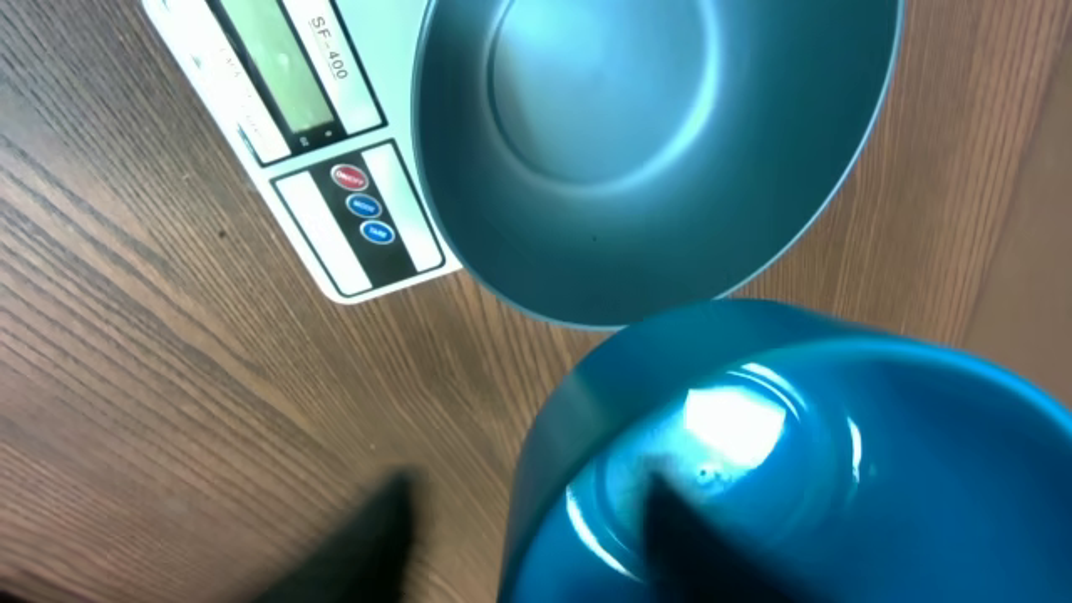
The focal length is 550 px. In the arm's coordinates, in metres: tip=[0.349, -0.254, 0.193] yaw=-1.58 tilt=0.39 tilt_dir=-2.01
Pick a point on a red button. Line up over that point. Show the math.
Red button: pixel (347, 175)
Going straight down, the gripper lands at: (389, 150)
Offset right in the image ≈ -0.019 m
Offset up in the image ≈ -0.010 m
Image right, in the arm's axes = (cos(yaw), sin(yaw)) = (cos(-1.58), sin(-1.58)) = (-0.009, -1.000)
Image up, in the arm's axes = (-sin(yaw), cos(yaw)) = (1.000, -0.009)
Move = offset right * image right + offset up * image up = -0.019 * (-0.009, -1.000) + (-0.010) * (1.000, -0.009) = (-0.010, 0.019) m
Target = tip + move = (0.349, -0.254) + (-0.010, 0.019) = (0.339, -0.235) m
Length of the move = sqrt((-0.010)^2 + 0.019^2) = 0.021 m
Lined up already (within 0.02 m)? 0.021 >= 0.02, so no
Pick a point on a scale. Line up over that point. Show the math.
Scale: pixel (295, 66)
Going straight down, the gripper lands at: (389, 150)
Offset right in the image ≈ -0.030 m
Offset up in the image ≈ 0.036 m
Image right, in the arm's axes = (cos(yaw), sin(yaw)) = (cos(-1.58), sin(-1.58)) = (-0.009, -1.000)
Image up, in the arm's axes = (-sin(yaw), cos(yaw)) = (1.000, -0.009)
Move = offset right * image right + offset up * image up = -0.030 * (-0.009, -1.000) + 0.036 * (1.000, -0.009) = (0.036, 0.030) m
Target = tip + move = (0.349, -0.254) + (0.036, 0.030) = (0.385, -0.224) m
Length of the move = sqrt(0.036^2 + 0.030^2) = 0.047 m
Lined up already (within 0.02 m)? 0.047 >= 0.02, so no
